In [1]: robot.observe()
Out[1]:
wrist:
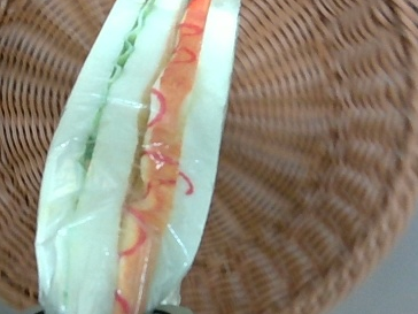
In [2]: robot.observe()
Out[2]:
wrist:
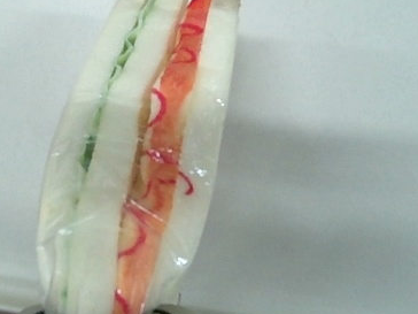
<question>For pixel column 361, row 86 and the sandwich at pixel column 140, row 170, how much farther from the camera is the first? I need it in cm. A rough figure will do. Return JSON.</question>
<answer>{"estimate_cm": 13}</answer>
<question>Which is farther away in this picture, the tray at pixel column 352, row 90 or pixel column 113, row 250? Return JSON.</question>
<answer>{"estimate": "tray at pixel column 352, row 90"}</answer>
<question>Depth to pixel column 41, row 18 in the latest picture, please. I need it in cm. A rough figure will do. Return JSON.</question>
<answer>{"estimate_cm": 24}</answer>
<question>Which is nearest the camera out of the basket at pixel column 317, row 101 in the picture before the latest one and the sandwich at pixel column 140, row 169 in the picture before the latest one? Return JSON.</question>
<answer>{"estimate": "sandwich"}</answer>
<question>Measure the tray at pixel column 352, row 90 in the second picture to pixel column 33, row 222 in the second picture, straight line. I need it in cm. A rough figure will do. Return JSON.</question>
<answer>{"estimate_cm": 21}</answer>
